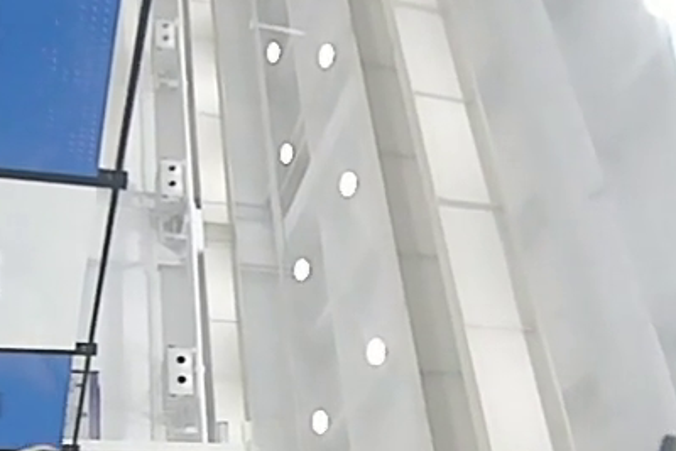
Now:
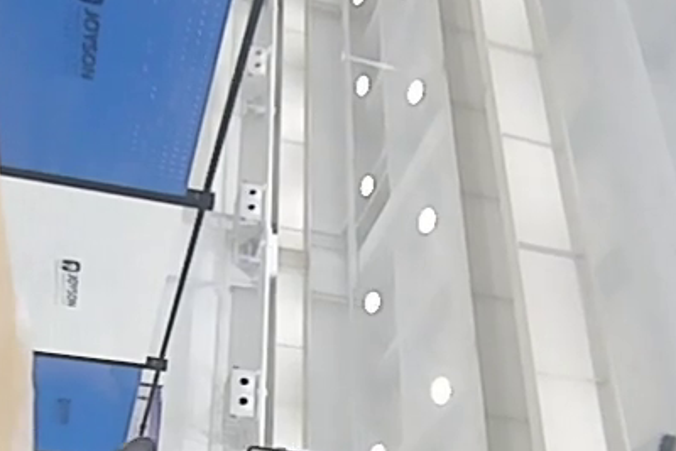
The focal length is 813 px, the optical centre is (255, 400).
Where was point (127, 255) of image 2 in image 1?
[44, 241]
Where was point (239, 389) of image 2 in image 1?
[176, 368]
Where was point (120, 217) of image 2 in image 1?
[33, 202]
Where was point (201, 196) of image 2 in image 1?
[114, 176]
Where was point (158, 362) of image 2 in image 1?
[87, 347]
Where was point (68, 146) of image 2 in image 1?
out of view
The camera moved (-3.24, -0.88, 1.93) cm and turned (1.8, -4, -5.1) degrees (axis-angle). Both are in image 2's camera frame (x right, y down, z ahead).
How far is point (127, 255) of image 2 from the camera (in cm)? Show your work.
In image 1: (44, 241)
Lens distortion: small
Without the rotation = (44, 241) rotated by (-1.8, 4, 5.1) degrees = (118, 254)
Shift in x = 118 − 127 = -9 px, too small to triangulate
Depth ≈ 347.9 cm
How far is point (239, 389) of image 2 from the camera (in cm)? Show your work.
In image 1: (176, 368)
Lens distortion: small
Without the rotation = (176, 368) rotated by (-1.8, 4, 5.1) degrees = (235, 389)
Shift in x = 235 − 239 = -4 px, too small to triangulate
Depth ≈ 698.6 cm
